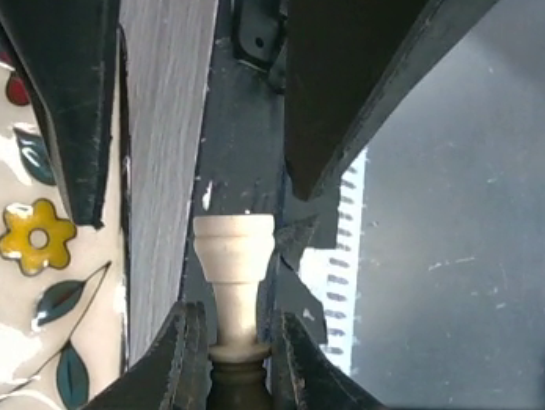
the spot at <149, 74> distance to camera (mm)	335
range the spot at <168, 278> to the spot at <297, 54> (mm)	201
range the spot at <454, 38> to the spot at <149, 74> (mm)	244
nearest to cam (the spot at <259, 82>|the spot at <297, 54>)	spot at <297, 54>
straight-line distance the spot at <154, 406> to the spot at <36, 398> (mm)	199
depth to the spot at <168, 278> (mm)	321
